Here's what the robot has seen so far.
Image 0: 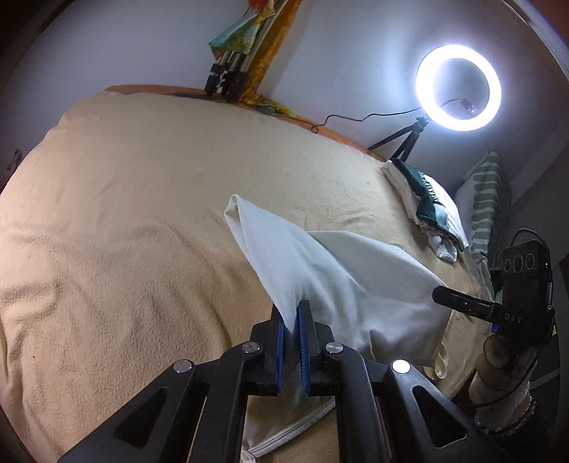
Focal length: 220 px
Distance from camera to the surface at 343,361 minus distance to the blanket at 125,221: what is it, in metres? -0.083 m
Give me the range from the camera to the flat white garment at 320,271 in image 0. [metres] 0.157 m
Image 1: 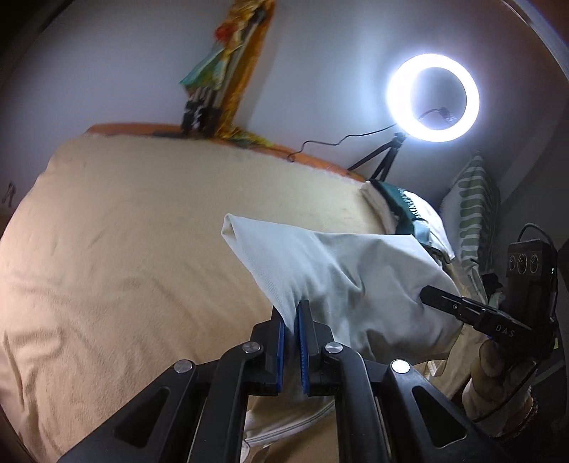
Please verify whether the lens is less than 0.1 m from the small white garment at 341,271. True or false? false
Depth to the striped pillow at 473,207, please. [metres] 0.674 m
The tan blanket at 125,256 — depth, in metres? 0.184 m
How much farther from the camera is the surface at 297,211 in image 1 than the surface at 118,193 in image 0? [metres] 0.195 m
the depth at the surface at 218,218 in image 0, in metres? 0.200 m
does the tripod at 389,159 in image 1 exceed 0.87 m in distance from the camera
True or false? false
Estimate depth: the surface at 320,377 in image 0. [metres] 0.067 m
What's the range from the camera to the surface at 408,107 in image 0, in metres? 0.455 m
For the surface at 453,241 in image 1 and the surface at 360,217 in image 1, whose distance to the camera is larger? the surface at 453,241 in image 1
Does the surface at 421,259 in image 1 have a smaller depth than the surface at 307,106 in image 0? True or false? true
